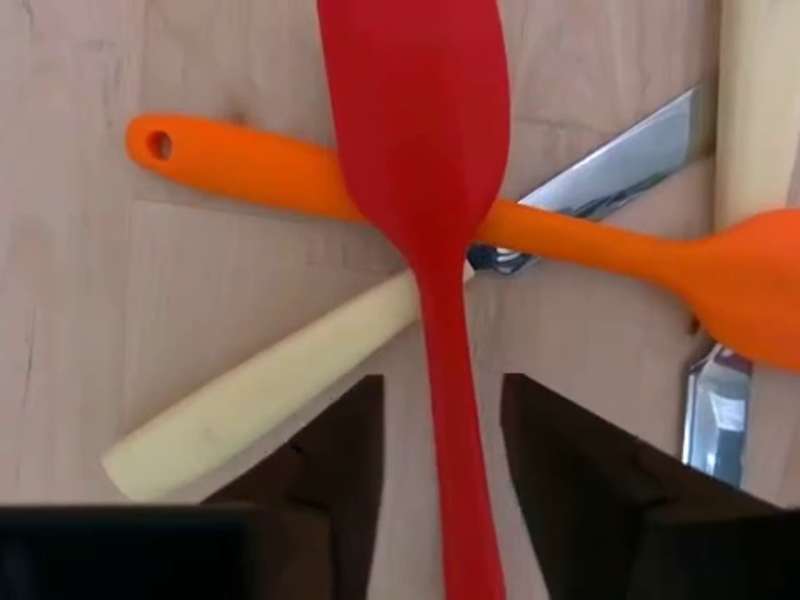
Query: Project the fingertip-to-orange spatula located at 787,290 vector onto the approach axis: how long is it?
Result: 2.8 cm
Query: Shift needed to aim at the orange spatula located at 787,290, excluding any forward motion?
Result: right by 8.7 cm, up by 1.3 cm
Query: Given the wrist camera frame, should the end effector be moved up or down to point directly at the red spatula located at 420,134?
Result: up
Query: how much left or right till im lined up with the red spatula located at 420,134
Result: left by 0.4 cm
